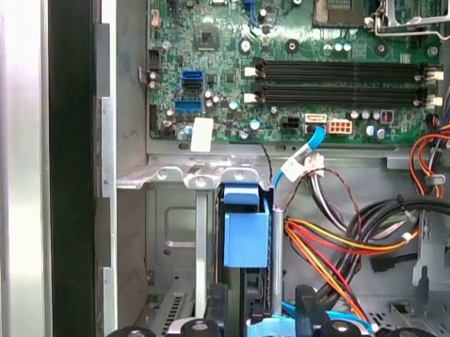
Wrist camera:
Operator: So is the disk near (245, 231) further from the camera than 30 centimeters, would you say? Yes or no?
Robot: no
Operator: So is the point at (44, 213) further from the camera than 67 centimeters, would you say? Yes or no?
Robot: no
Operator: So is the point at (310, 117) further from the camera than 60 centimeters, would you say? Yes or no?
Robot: no
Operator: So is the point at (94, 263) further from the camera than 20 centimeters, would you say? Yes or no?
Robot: no
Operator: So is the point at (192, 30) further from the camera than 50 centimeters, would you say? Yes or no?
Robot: no
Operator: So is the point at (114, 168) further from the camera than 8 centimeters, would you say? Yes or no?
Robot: yes
